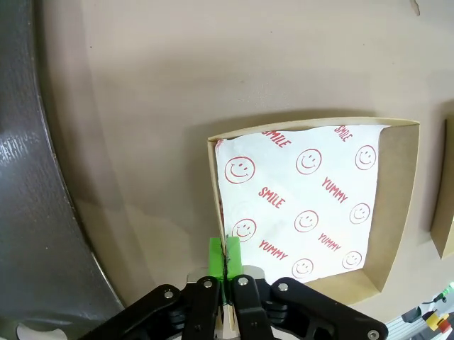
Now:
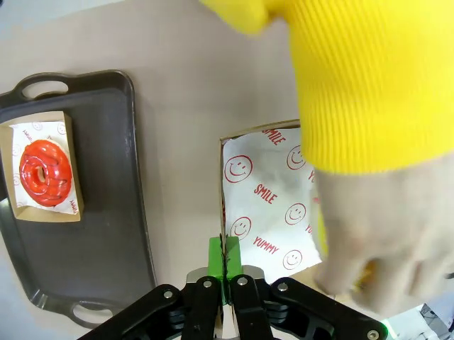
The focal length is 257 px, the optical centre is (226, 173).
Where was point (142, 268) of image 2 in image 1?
[82, 251]
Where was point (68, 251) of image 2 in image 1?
out of view
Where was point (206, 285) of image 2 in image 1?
on the gripper
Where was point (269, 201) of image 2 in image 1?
moved
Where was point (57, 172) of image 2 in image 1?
out of view
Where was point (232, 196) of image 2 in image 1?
moved
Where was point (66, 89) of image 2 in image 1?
out of view
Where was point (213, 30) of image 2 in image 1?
out of view
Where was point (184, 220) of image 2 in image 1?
[146, 120]
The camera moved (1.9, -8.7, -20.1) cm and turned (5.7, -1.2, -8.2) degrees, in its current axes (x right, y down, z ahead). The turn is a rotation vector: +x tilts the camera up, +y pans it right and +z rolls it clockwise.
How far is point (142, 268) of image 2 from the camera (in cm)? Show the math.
In image 1: (82, 251)
Lens distortion: too large to triangulate
Estimated depth ≈ 35.7 cm
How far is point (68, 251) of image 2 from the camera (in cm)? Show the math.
In image 1: out of view, so can't triangulate
Estimated depth ≈ 34.6 cm
